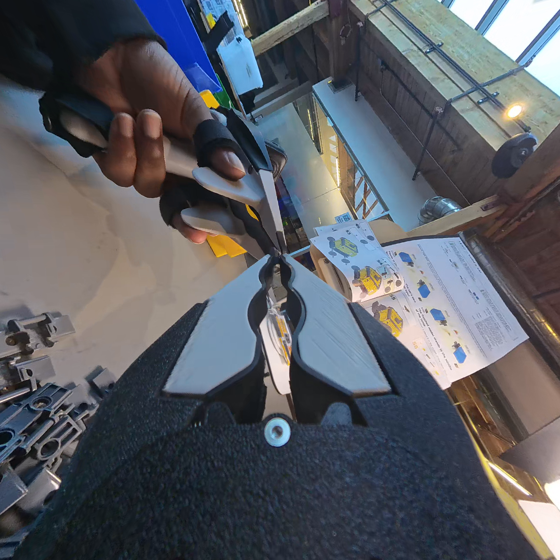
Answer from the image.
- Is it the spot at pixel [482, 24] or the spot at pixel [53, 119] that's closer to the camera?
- the spot at pixel [53, 119]
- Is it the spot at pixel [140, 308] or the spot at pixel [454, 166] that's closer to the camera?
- the spot at pixel [140, 308]
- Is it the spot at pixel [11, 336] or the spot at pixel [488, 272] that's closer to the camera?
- the spot at pixel [11, 336]
